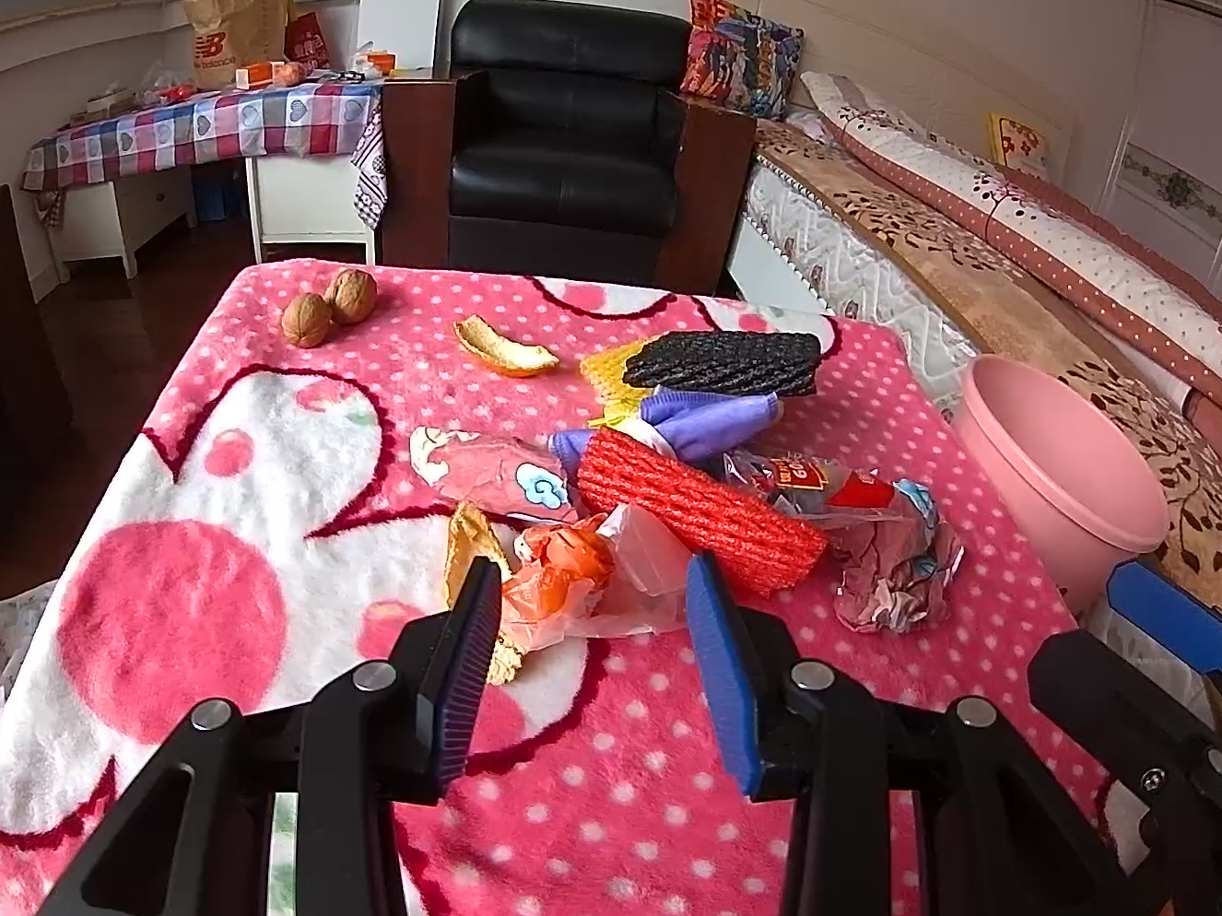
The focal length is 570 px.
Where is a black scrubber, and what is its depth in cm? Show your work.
Location: (721, 362)
Edges: (628, 361), (818, 364)
Size in pixels = √((818 - 628)² + (364 - 361)²) = 190 px
Actual size ≈ 9.3 cm
Distance = focal length × actual size / size in pixels = 570 × 9.3 / 190 = 27.9 cm
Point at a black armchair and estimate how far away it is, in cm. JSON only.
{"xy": [582, 170], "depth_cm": 128.4}
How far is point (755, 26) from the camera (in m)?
1.41
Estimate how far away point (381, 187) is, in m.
1.22
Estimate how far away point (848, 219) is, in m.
0.89
